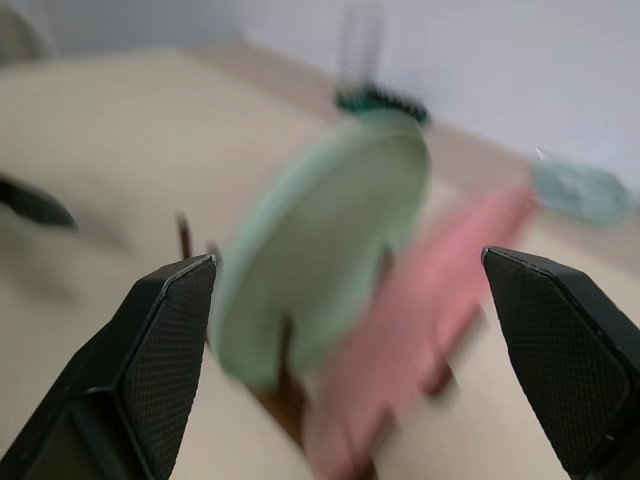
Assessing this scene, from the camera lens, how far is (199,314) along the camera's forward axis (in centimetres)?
8.8

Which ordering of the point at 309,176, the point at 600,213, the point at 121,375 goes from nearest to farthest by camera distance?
the point at 121,375 → the point at 309,176 → the point at 600,213

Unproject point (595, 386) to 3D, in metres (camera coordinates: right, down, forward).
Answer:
(0.045, 0.024, 0.063)

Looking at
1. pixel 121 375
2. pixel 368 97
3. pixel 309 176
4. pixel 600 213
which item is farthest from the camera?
pixel 368 97

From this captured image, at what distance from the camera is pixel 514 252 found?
0.095 meters

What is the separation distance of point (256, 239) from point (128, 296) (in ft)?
0.326

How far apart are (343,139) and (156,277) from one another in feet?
0.427

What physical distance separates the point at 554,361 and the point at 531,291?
0.014m

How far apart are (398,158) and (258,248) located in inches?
4.38

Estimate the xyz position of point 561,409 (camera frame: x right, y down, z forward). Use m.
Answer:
(0.045, 0.031, 0.072)

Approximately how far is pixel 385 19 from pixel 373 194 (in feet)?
1.944

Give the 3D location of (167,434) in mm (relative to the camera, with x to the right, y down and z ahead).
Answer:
(-26, 34, 69)

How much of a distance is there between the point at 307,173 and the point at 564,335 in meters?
0.125

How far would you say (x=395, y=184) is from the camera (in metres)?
0.255

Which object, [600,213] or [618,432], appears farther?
[600,213]

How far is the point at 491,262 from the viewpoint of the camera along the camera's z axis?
0.100m

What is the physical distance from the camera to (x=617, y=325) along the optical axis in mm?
63

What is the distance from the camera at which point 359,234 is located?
256 mm

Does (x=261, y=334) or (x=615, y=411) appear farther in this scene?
(x=261, y=334)

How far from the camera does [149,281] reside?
0.245 ft

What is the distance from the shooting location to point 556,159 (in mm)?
627

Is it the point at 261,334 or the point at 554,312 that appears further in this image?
the point at 261,334

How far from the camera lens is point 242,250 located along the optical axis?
168mm
